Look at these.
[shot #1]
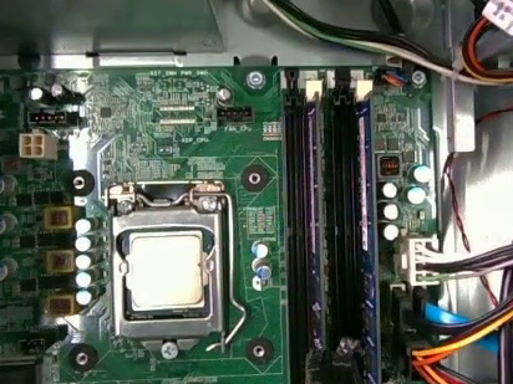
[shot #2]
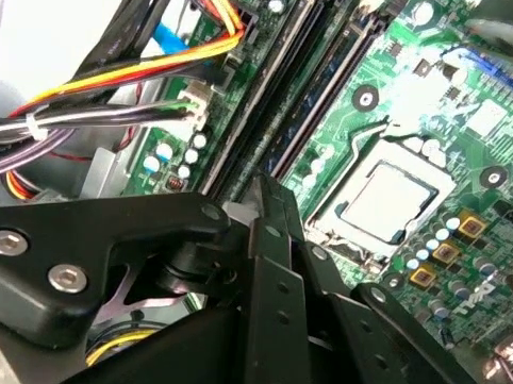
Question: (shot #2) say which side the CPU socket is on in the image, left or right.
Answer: right

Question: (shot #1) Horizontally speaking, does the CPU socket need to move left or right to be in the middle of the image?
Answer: right

